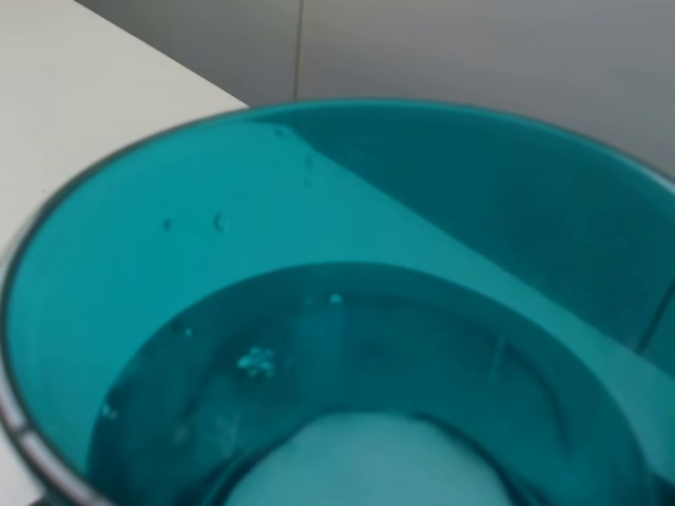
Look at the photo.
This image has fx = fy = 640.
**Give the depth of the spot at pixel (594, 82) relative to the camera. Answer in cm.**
42.7

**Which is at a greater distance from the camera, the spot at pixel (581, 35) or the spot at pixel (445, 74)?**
spot at pixel (445, 74)

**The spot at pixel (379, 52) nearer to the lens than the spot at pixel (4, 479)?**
nope

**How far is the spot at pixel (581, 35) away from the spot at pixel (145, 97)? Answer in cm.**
29.2

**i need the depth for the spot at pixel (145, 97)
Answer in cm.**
44.3

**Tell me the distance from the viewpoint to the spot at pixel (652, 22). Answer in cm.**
38.7

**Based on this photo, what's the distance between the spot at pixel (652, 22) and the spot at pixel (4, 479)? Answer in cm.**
40.6

